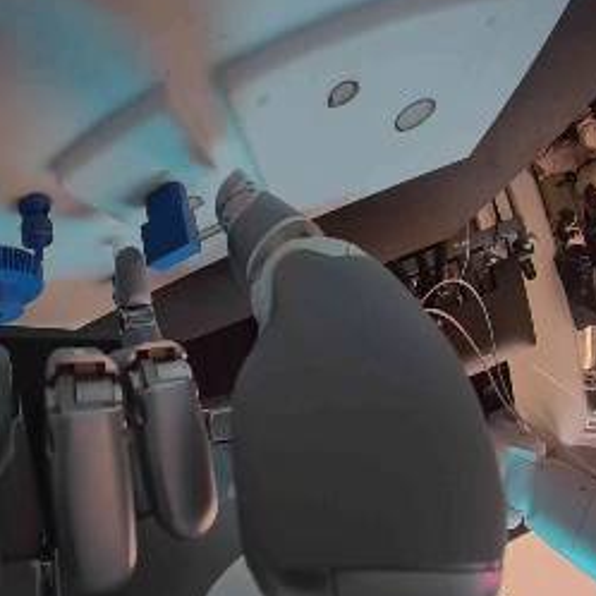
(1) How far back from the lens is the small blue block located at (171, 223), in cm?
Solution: 11.7cm
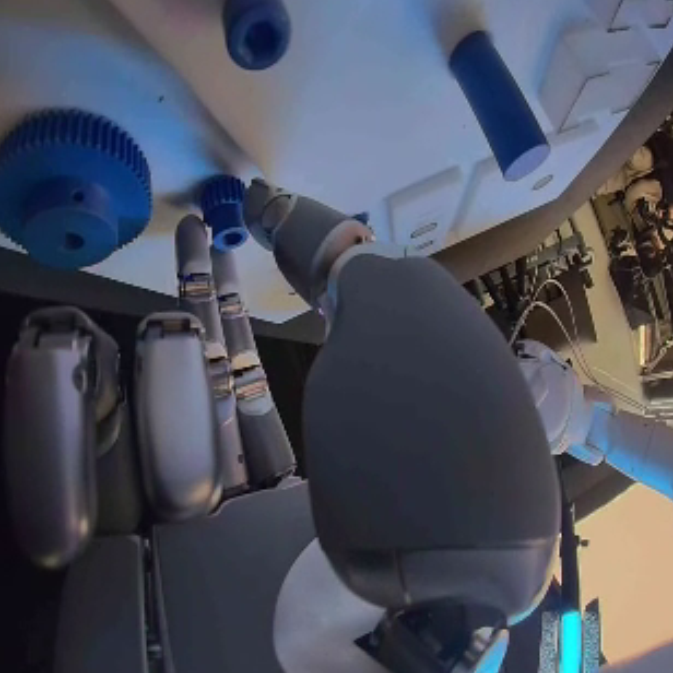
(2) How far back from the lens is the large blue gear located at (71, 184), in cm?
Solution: 6.3cm
